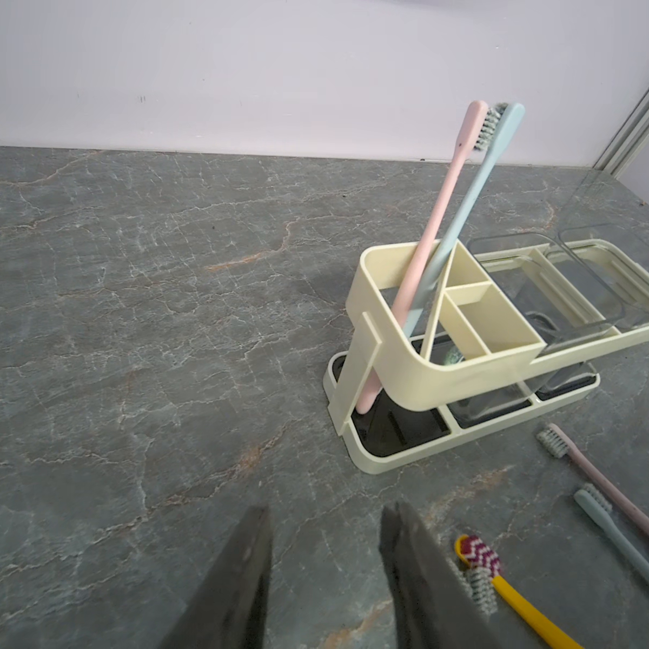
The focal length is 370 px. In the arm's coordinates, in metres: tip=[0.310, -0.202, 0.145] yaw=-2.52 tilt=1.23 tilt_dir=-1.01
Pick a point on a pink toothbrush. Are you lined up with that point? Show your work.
Pink toothbrush: pixel (474, 136)
Spot straight below the gripper: (274, 606)
Gap right in the image ≈ 0.070 m
Gap up in the image ≈ 0.164 m
Image right, in the arm's axes = (cos(yaw), sin(yaw)) = (cos(-2.52), sin(-2.52)) = (-0.813, -0.582)
Image up, in the arm's axes = (-sin(yaw), cos(yaw)) = (0.582, -0.813)
Move = gap right × image right + gap up × image up = 0.070 × (-0.813, -0.582) + 0.164 × (0.582, -0.813) = (0.039, -0.174) m
New position = tip + move = (0.310, -0.202) + (0.039, -0.174) = (0.349, -0.376) m
Distance to move = √(0.039² + (-0.174)²) = 0.178 m
Lined up (within 0.02 m)? 0.178 ≥ 0.02, so no
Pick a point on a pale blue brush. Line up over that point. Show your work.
Pale blue brush: pixel (510, 111)
Spot straight below the gripper: (274, 606)
Gap right in the image ≈ 0.088 m
Gap up in the image ≈ 0.172 m
Image right, in the arm's axes = (cos(yaw), sin(yaw)) = (cos(-2.52), sin(-2.52)) = (-0.813, -0.582)
Image up, in the arm's axes = (-sin(yaw), cos(yaw)) = (0.582, -0.813)
Move = gap right × image right + gap up × image up = 0.088 × (-0.813, -0.582) + 0.172 × (0.582, -0.813) = (0.029, -0.191) m
New position = tip + move = (0.310, -0.202) + (0.029, -0.191) = (0.339, -0.393) m
Distance to move = √(0.029² + (-0.191)²) = 0.193 m
Lined up before the move (within 0.02 m)? 0.193 ≥ 0.02, so no
